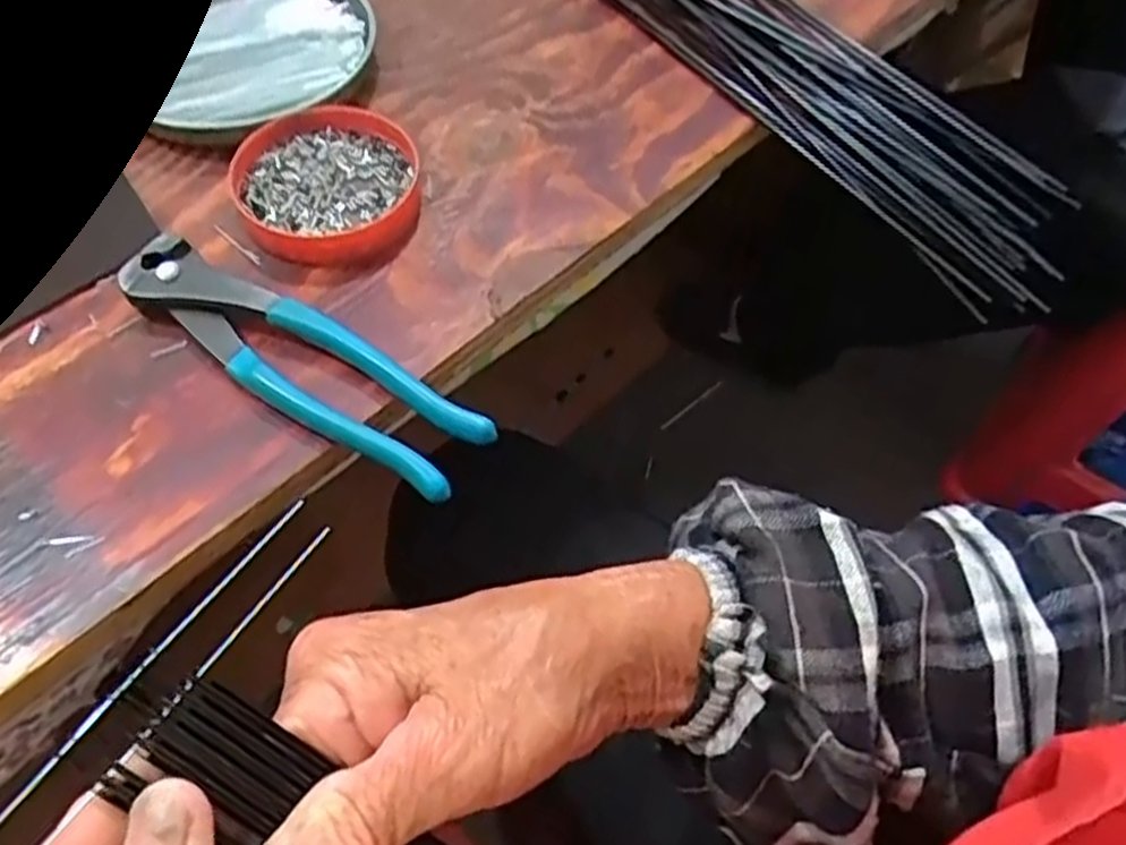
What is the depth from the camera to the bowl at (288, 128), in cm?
38.6
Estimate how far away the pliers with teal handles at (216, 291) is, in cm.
33.8
